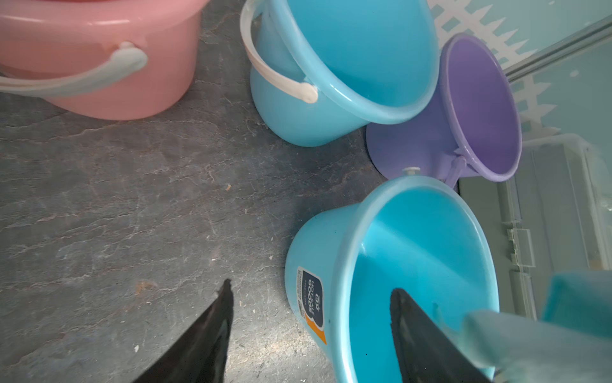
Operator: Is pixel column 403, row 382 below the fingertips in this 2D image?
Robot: Yes.
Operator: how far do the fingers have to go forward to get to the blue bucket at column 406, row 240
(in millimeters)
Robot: 178 mm from the fingertips.
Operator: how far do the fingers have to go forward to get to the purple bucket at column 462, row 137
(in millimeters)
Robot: 200 mm from the fingertips.
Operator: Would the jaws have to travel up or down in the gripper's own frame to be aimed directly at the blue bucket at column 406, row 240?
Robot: Move the gripper down.
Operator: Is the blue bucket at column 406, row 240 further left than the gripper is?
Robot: No
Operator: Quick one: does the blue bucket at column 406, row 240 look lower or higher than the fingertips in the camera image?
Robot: The blue bucket at column 406, row 240 is higher in the camera image.
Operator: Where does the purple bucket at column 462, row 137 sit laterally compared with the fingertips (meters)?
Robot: Maybe 0.191 m right.
